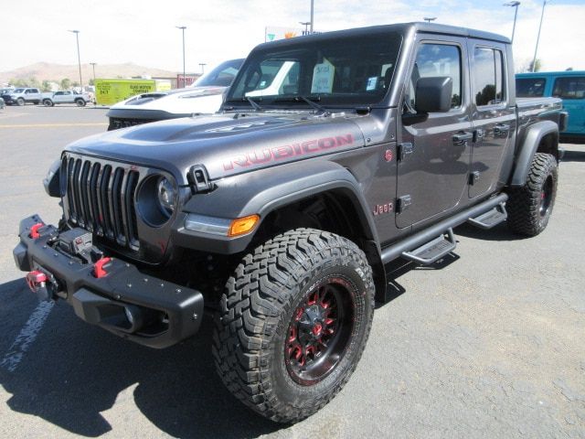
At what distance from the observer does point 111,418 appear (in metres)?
2.41

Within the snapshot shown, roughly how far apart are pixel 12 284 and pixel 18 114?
94.7 ft

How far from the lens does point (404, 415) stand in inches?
94.3

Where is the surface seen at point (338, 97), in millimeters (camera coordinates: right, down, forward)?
(310, -820, 3146)

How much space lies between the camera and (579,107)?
10852 millimetres

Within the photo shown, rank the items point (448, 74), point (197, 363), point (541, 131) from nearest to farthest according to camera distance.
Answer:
point (197, 363) < point (448, 74) < point (541, 131)

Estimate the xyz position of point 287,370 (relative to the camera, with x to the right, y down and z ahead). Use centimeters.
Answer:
(-2, 72, 224)

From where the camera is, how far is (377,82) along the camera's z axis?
303 cm

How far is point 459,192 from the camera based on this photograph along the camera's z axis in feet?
12.3

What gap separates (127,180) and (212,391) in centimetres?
125

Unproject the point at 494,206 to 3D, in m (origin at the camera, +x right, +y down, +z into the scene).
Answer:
(1.87, -0.12, 4.34)

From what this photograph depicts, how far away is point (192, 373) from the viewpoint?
279 cm

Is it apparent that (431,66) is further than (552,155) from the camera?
No

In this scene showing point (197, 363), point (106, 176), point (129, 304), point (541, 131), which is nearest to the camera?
point (129, 304)

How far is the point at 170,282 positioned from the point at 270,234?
59cm

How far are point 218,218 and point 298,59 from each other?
6.54 feet

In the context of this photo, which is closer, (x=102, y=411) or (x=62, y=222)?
(x=102, y=411)

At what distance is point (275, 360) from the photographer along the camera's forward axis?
2.11 m

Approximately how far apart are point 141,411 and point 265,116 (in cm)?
188

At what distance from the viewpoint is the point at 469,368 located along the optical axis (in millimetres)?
2791

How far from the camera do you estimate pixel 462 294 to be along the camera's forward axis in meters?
3.79

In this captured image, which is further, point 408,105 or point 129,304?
point 408,105

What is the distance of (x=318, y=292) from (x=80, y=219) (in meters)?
1.43
